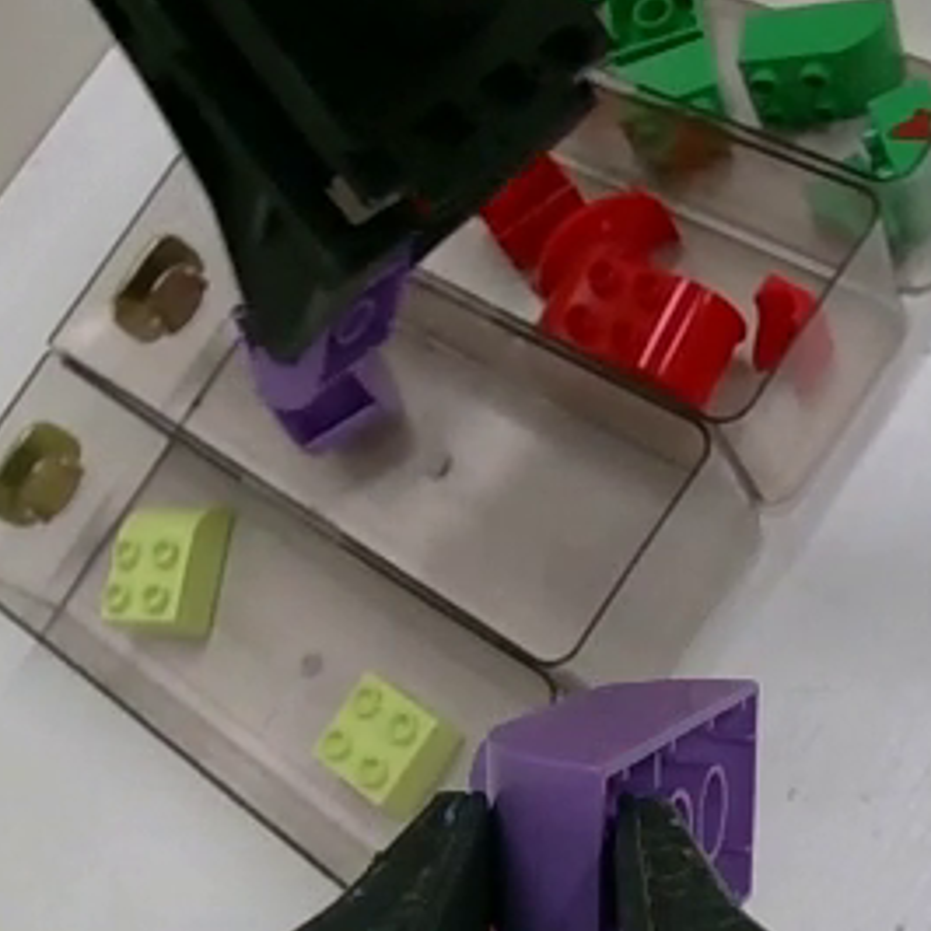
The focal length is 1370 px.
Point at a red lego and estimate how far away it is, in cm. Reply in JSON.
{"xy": [533, 208], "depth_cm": 44.9}
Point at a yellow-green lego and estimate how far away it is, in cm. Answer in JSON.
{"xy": [386, 743], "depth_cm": 41.6}
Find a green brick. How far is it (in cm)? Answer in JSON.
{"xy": [820, 61], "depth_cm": 42.2}
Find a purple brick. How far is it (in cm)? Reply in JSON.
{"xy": [596, 733], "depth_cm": 15.1}
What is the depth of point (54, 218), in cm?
56.4
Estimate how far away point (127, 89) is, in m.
0.570
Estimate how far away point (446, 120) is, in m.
0.271
